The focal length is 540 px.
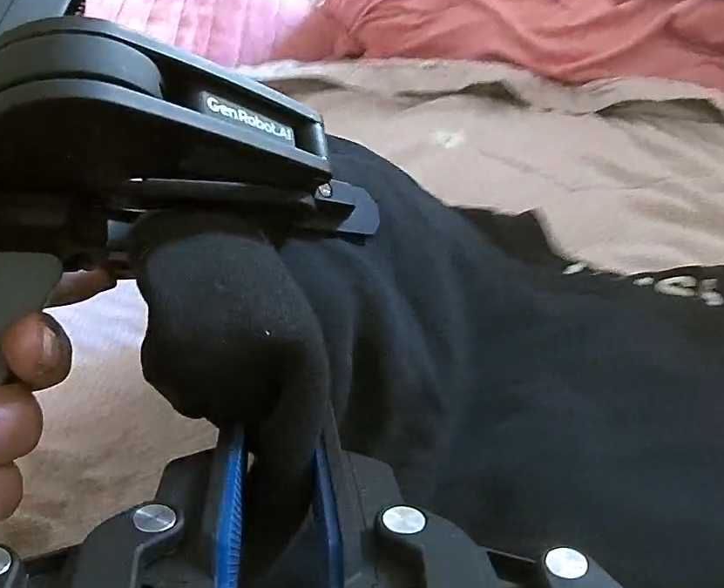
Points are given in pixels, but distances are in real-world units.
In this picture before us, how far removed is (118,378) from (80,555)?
209 mm

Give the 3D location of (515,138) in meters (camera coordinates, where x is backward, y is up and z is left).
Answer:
(-0.448, 0.135, -0.139)

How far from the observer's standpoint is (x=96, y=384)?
0.252 m

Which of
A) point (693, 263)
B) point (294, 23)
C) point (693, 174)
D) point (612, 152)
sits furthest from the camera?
point (294, 23)

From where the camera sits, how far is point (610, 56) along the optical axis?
0.480 metres

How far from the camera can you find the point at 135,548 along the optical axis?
0.068 metres

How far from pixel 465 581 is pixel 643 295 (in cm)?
21.9

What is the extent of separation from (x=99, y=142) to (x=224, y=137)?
0.023m

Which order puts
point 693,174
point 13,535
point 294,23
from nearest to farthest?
point 13,535, point 693,174, point 294,23

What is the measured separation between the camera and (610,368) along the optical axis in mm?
202

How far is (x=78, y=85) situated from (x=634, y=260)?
1.030 ft

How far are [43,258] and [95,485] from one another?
0.447 feet

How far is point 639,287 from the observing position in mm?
248

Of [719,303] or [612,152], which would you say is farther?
[612,152]

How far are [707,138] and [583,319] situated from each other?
1.085 feet

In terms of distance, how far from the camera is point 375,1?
0.664 metres

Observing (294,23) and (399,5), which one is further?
(294,23)

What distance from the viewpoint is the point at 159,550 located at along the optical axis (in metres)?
0.071

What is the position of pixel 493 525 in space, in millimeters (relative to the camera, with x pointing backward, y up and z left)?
(-157, -73, -44)

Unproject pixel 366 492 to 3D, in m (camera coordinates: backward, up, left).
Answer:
(-0.090, -0.035, -0.002)

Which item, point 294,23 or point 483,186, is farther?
point 294,23

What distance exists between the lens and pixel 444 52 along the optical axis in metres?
0.575

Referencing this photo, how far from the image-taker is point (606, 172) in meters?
0.382
